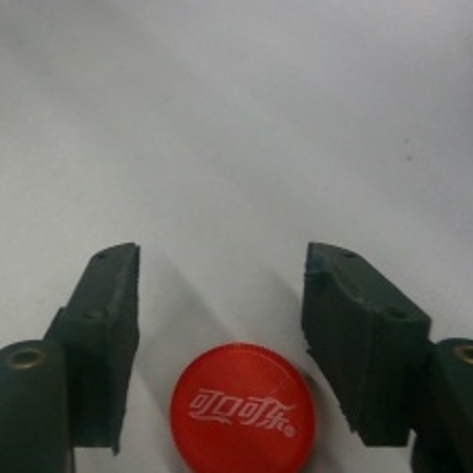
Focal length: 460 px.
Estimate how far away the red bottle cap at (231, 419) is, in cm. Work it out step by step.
Real span ~ 2.5 cm
Edges: (172, 419), (313, 419)
Span in the image = 313 - 172 = 141 px
Depth = focal length * real span / span in the image = 460 * 2.5 / 141 = 8.2 cm
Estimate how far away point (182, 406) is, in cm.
8.0
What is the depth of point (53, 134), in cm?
14.8
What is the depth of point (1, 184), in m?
0.142
